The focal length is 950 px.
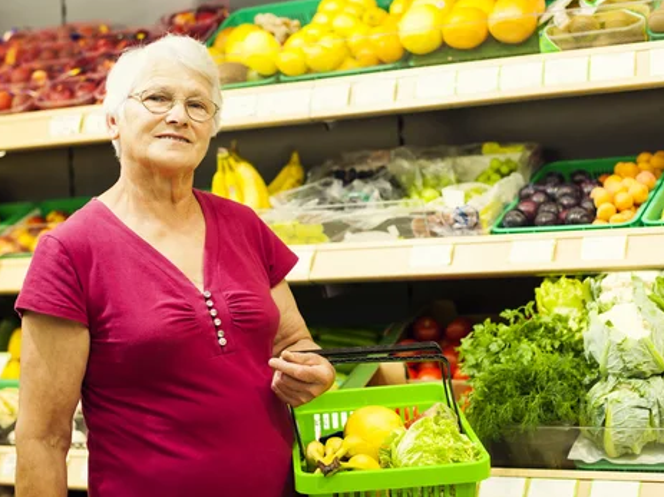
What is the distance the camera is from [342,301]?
3657mm

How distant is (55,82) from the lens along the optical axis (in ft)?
11.3

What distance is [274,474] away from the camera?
2054 millimetres

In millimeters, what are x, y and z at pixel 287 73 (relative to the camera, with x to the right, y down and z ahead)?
(-146, -576, 3129)

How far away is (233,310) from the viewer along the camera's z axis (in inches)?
79.3

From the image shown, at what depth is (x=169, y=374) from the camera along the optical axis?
194 centimetres

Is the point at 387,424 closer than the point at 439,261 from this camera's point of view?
Yes

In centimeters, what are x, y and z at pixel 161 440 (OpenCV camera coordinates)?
(-35, 39, 194)

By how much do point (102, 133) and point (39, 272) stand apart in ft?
4.65

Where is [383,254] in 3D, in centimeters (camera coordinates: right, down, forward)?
(15, 2, 281)

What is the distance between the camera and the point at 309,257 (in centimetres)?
291

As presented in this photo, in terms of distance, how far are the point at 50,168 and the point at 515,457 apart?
8.45 ft

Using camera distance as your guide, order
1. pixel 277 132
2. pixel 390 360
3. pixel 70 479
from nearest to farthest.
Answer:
pixel 390 360 < pixel 70 479 < pixel 277 132

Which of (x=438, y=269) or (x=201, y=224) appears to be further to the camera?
(x=438, y=269)

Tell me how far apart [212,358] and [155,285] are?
0.19 meters

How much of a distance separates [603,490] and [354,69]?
4.91ft

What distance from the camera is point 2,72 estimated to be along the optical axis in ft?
12.0

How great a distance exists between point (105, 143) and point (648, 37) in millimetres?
2297

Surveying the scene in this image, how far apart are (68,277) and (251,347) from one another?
1.37 ft

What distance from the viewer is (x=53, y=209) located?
4011 millimetres

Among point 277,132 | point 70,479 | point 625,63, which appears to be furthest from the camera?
point 277,132

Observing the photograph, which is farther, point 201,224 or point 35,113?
point 35,113

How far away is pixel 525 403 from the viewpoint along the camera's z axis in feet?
7.80
